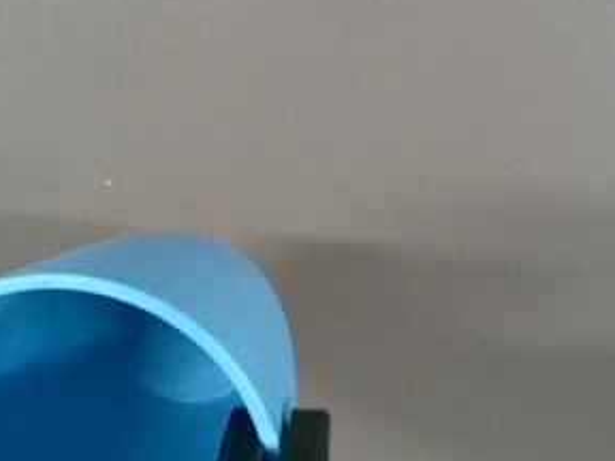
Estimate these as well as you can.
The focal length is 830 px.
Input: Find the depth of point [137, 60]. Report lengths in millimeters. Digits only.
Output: 297
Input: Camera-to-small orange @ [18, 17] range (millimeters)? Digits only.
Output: not in the image
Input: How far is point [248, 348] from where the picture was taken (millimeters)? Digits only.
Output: 159
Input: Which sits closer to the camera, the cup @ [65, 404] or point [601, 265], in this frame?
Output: cup @ [65, 404]
